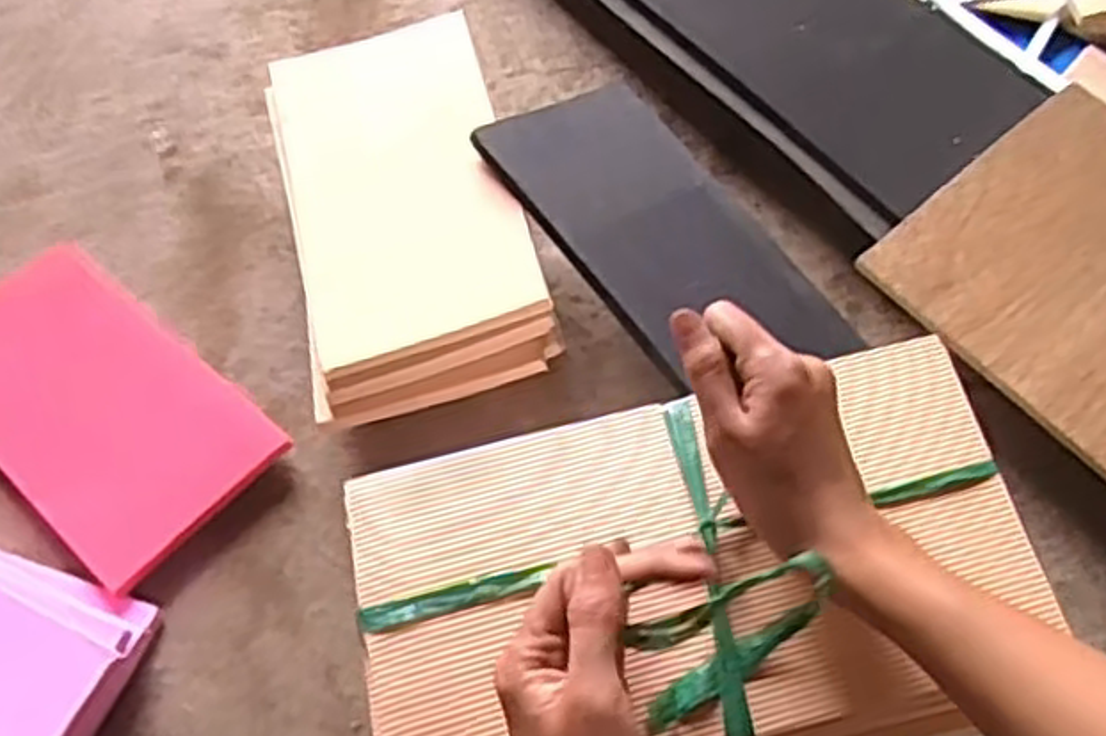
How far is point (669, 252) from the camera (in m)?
0.780
